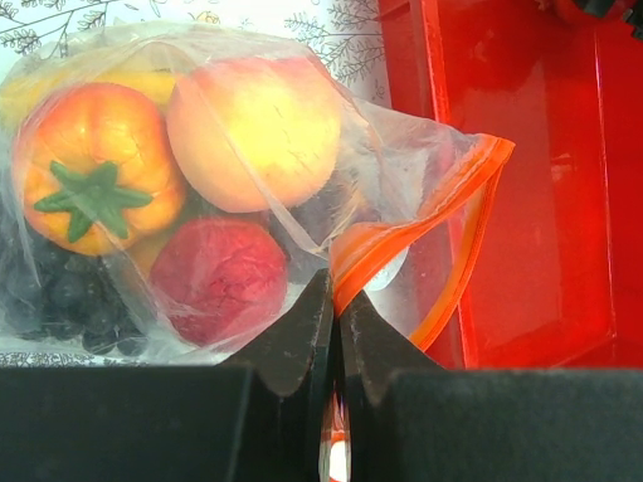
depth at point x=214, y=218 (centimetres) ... 23.7
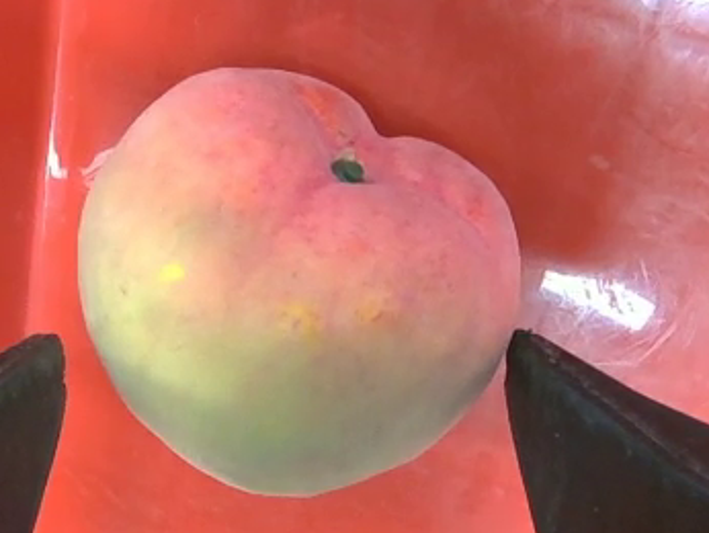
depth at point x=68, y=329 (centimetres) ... 21.5
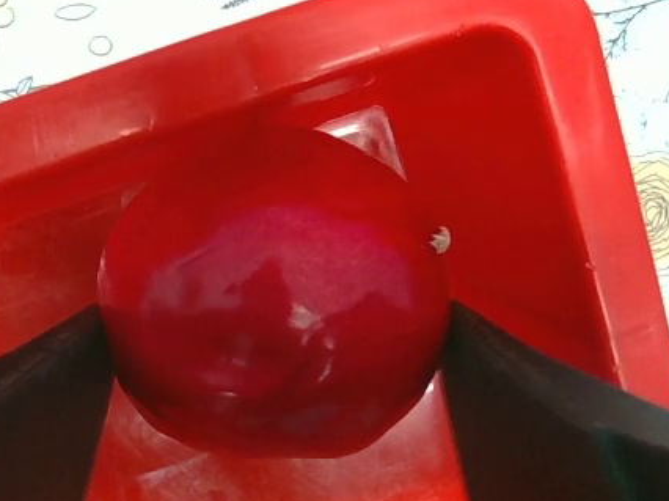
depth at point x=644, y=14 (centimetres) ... 19.0
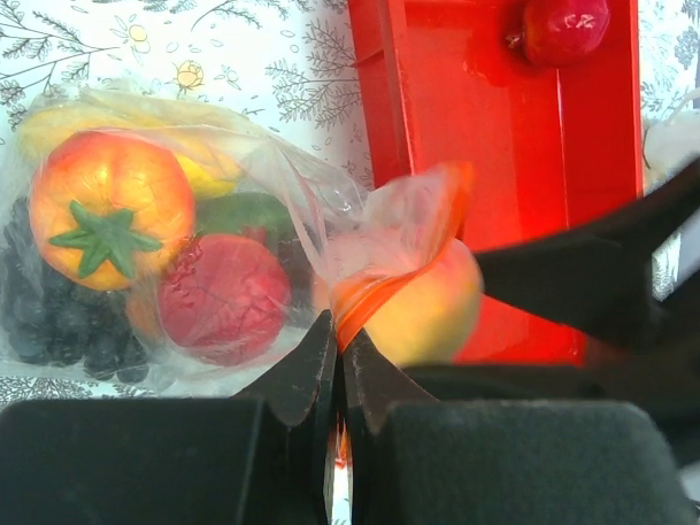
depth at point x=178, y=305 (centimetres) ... 24.1
